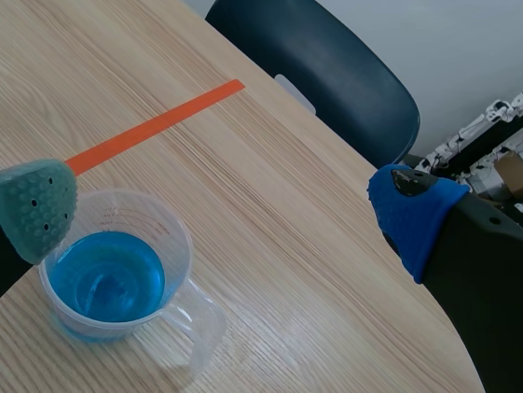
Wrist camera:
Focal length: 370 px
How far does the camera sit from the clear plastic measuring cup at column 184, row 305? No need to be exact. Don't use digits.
three hundred twelve millimetres
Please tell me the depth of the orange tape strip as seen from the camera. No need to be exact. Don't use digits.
three hundred fifty-seven millimetres
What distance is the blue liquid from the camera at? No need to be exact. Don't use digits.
two hundred eighty-eight millimetres
